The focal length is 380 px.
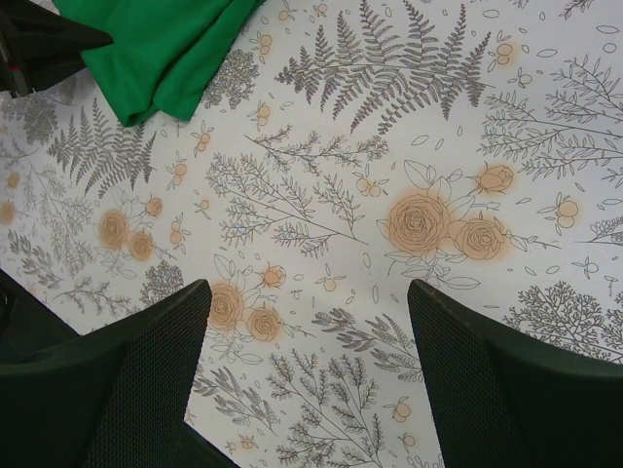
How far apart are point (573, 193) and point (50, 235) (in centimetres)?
47.7

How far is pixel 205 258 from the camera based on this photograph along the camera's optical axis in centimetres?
32.8

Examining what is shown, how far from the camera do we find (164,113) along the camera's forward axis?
0.353 metres

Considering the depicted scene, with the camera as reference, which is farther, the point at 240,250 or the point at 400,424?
the point at 240,250

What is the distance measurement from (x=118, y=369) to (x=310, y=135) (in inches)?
9.59

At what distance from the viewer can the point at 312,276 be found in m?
0.289

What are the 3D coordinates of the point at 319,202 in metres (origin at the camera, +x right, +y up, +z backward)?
(0.006, 0.027, -0.289)

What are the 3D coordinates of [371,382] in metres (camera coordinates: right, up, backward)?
(0.042, -0.101, -0.268)

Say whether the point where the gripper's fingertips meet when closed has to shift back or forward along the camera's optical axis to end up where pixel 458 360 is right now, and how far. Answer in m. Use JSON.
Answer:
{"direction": "back", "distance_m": 0.051}

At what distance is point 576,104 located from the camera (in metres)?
0.228

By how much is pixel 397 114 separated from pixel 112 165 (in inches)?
11.02

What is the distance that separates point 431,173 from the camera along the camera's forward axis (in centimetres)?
25.9

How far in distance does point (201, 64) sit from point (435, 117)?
20.2 cm

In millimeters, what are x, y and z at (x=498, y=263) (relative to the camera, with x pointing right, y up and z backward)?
(118, -16, -240)

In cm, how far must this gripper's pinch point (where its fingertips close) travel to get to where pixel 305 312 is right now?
14.5

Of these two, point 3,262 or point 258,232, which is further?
point 3,262

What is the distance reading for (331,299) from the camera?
0.926ft

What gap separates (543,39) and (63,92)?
0.451 meters

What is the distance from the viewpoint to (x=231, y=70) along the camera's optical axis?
32.6 centimetres

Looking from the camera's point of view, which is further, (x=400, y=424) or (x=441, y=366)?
(x=400, y=424)

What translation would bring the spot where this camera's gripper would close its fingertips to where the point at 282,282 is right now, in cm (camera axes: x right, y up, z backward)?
(-2.1, -1.5, -14.9)

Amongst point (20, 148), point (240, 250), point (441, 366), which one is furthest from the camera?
point (20, 148)

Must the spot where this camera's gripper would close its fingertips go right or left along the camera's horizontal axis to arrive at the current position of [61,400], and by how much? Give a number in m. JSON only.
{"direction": "left", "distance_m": 0.040}

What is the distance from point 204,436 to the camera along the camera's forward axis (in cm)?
32.0

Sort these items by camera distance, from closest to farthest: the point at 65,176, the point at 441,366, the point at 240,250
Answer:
1. the point at 441,366
2. the point at 240,250
3. the point at 65,176

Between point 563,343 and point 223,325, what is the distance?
24.2 centimetres

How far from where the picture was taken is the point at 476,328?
0.308 ft
